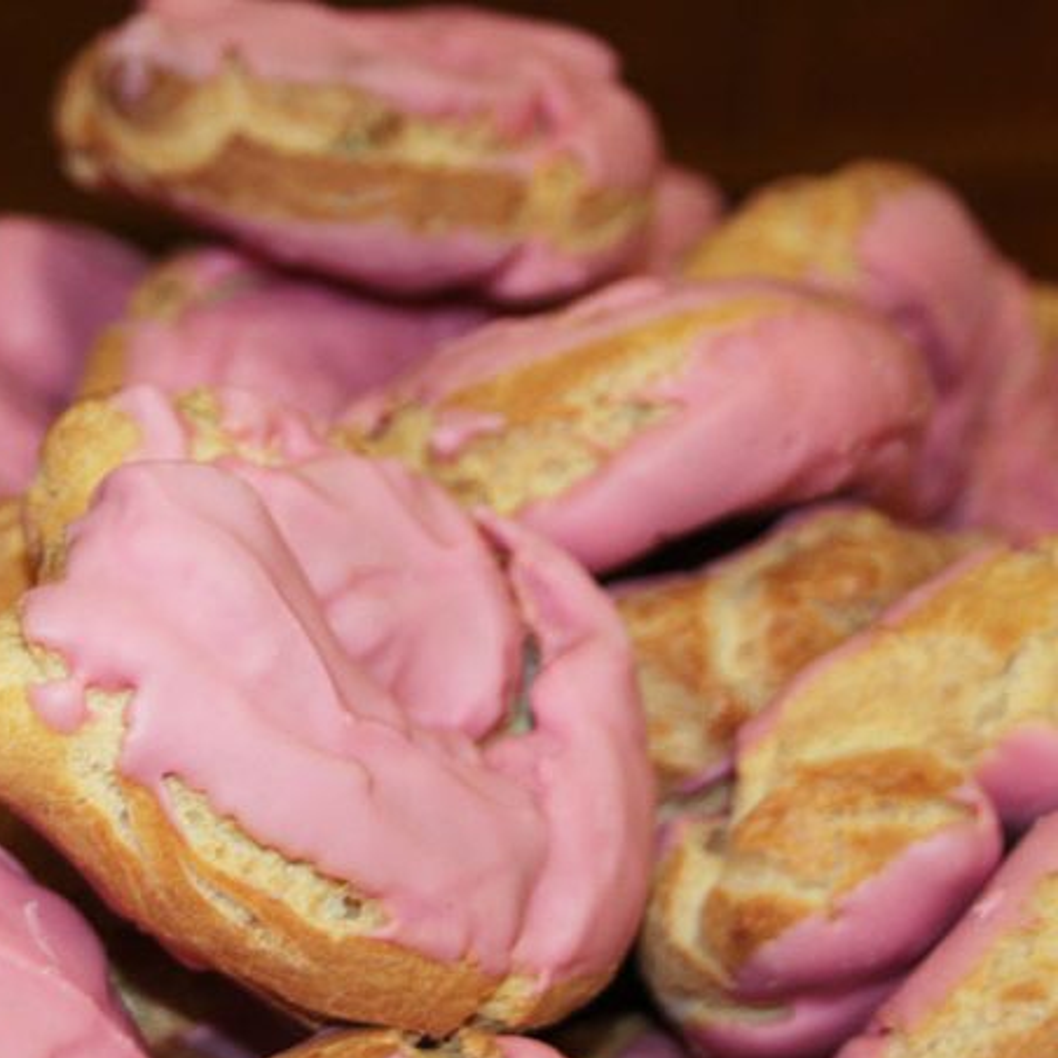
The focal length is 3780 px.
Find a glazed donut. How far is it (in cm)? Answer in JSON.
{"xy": [326, 740], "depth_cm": 44.0}
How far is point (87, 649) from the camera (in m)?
0.434
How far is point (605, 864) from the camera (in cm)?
46.0
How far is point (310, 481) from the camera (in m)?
0.472
